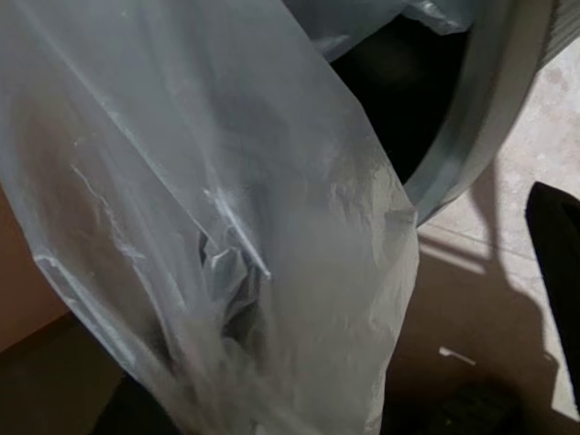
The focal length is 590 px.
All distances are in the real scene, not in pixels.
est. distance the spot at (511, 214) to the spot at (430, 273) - 13 cm
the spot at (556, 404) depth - 56 cm
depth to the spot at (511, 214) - 49 cm
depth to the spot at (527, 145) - 45 cm
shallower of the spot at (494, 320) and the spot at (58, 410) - The spot at (494, 320)
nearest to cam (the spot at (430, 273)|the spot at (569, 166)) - The spot at (569, 166)
